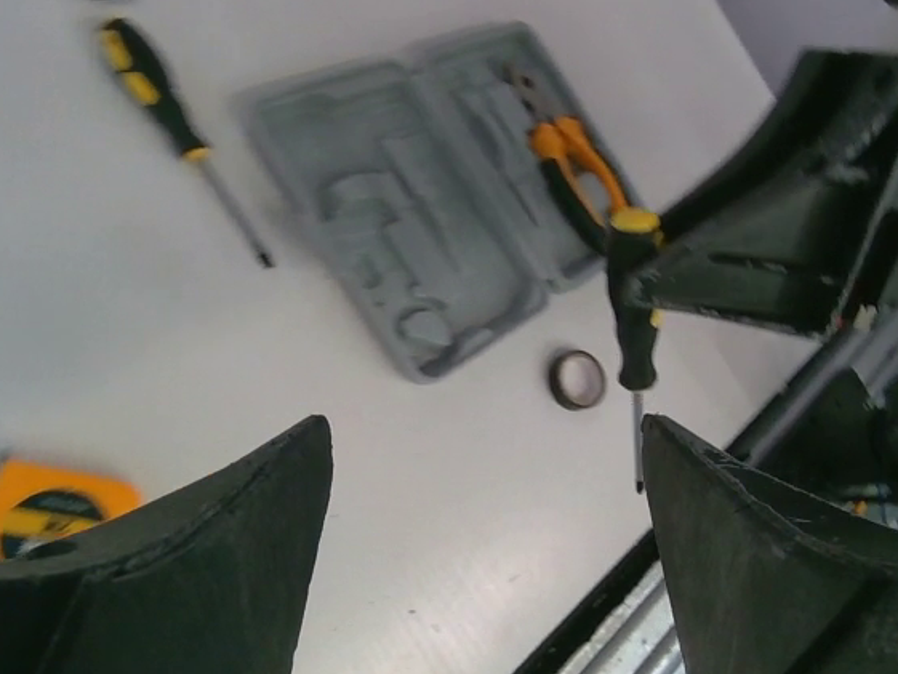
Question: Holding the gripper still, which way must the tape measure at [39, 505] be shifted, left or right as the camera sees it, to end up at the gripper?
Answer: Right

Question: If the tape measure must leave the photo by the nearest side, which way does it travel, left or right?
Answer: Left

